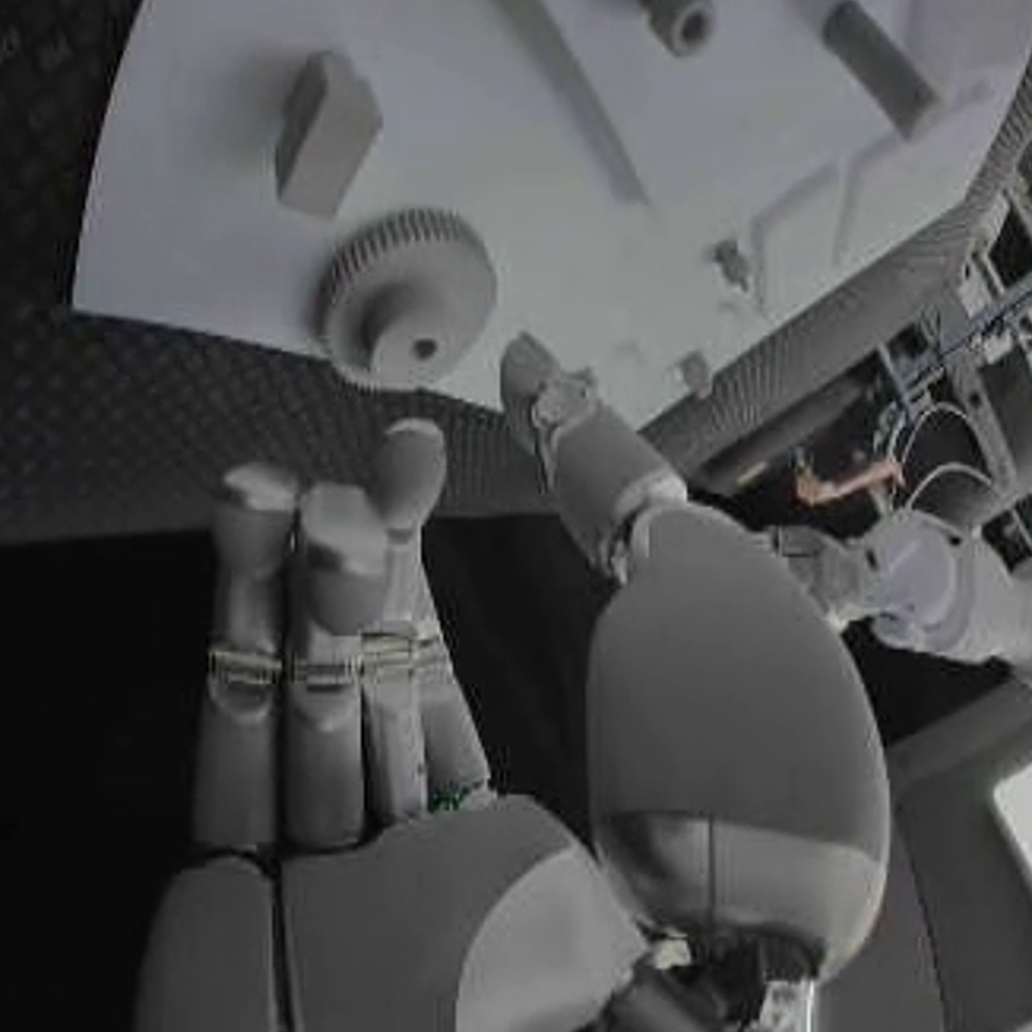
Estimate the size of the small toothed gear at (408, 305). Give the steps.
Real size ≈ 4.9 cm
Opposite edges: (408, 210), (408, 387)
Apparent size = 387 - 210 = 177 px
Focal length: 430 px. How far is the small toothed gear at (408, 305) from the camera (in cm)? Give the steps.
Depth = focal length * real size / apparent size = 430 * 4.9 / 177 = 11.9 cm
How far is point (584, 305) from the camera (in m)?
0.18
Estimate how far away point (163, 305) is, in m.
0.09
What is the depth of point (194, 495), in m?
0.17
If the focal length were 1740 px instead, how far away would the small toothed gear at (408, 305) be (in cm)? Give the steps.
Depth = focal length * real size / apparent size = 1740 * 4.9 / 177 = 48.2 cm
